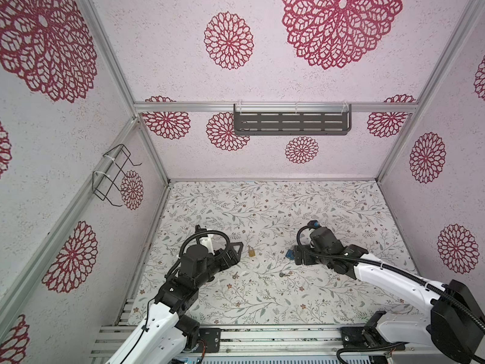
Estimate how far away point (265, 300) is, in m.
0.842
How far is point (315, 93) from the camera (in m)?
0.927
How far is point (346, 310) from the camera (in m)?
0.819
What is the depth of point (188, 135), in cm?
106.2
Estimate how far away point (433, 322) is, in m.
0.432
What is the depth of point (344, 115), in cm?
95.5
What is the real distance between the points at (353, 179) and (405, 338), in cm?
84.9
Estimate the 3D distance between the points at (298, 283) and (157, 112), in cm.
92.4
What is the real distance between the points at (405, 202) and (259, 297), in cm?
82.3
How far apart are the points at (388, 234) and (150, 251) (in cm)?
105.6
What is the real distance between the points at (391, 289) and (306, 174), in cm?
83.7
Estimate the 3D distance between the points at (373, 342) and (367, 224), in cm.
52.6
